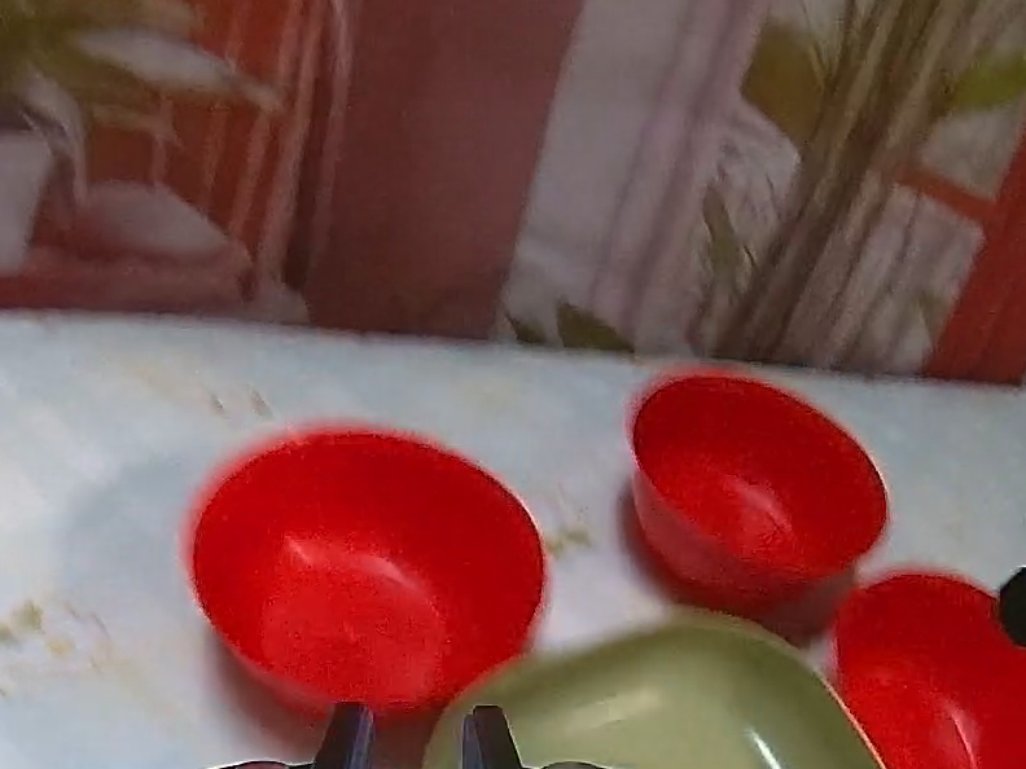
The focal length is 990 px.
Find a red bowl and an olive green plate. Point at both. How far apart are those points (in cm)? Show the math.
Red bowl: at (362, 565), depth ≈ 33.5 cm
Olive green plate: at (706, 706), depth ≈ 30.8 cm
Offset across the image ≈ 12.3 cm
Depth offset = 33.5 − 30.8 = 2.7 cm
Total distance = √(offset across the image² + depth offset²) = √(12.3² + 2.7²) = 12.6 cm
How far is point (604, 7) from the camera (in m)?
0.41
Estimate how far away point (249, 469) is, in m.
0.31
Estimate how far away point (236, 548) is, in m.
0.31
